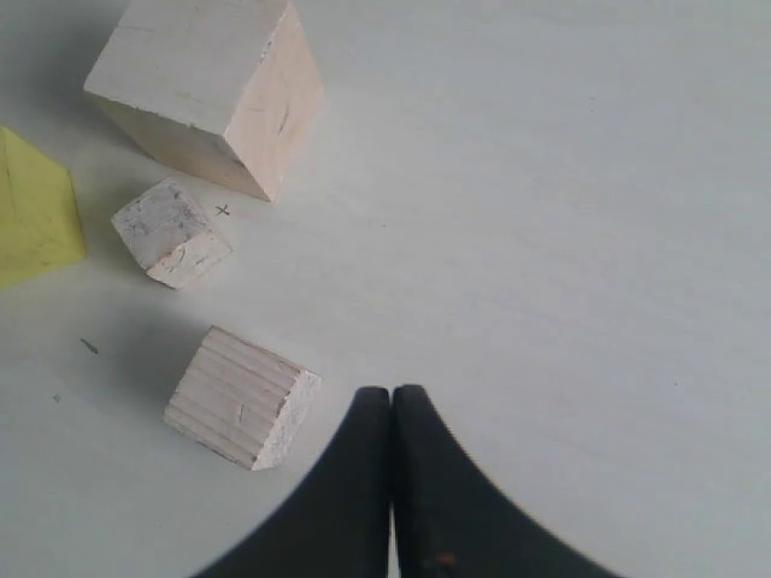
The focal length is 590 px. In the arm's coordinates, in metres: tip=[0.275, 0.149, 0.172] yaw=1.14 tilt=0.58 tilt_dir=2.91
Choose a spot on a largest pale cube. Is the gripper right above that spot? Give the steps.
Largest pale cube: pixel (206, 90)
Going straight down, the gripper lands at: (426, 408)
Gap right in the image ≈ -0.100 m
Gap up in the image ≈ 0.146 m
Image right, in the arm's axes = (cos(yaw), sin(yaw)) = (cos(1.14), sin(1.14)) = (0.418, 0.909)
Image up, in the arm's axes = (-sin(yaw), cos(yaw)) = (-0.909, 0.418)
Move = gap right · image right + gap up · image up = -0.100 · (0.418, 0.909) + 0.146 · (-0.909, 0.418) = (-0.175, -0.030) m
New position = tip + move = (0.275, 0.149) + (-0.175, -0.030) = (0.100, 0.119) m
Length of the move = √((-0.175)² + (-0.030)²) = 0.178 m
Lined up (within 0.02 m)? 0.178 ≥ 0.02, so no
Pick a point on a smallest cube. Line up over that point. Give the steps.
Smallest cube: pixel (172, 233)
Going straight down, the gripper lands at: (426, 408)
Gap right in the image ≈ -0.128 m
Gap up in the image ≈ 0.087 m
Image right, in the arm's axes = (cos(yaw), sin(yaw)) = (cos(1.14), sin(1.14)) = (0.418, 0.909)
Image up, in the arm's axes = (-sin(yaw), cos(yaw)) = (-0.909, 0.418)
Move = gap right · image right + gap up · image up = -0.128 · (0.418, 0.909) + 0.087 · (-0.909, 0.418) = (-0.133, -0.080) m
New position = tip + move = (0.275, 0.149) + (-0.133, -0.080) = (0.142, 0.069) m
Length of the move = √((-0.133)² + (-0.080)²) = 0.155 m
Already lined up (within 0.02 m)? 0.155 ≥ 0.02, so no
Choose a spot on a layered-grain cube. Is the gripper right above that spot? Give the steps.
Layered-grain cube: pixel (242, 399)
Going straight down, the gripper lands at: (426, 408)
Gap right in the image ≈ -0.081 m
Gap up in the image ≈ 0.004 m
Image right, in the arm's axes = (cos(yaw), sin(yaw)) = (cos(1.14), sin(1.14)) = (0.418, 0.909)
Image up, in the arm's axes = (-sin(yaw), cos(yaw)) = (-0.909, 0.418)
Move = gap right · image right + gap up · image up = -0.081 · (0.418, 0.909) + 0.004 · (-0.909, 0.418) = (-0.037, -0.072) m
New position = tip + move = (0.275, 0.149) + (-0.037, -0.072) = (0.238, 0.077) m
Length of the move = √((-0.037)² + (-0.072)²) = 0.081 m
Lined up (within 0.02 m)? 0.081 ≥ 0.02, so no
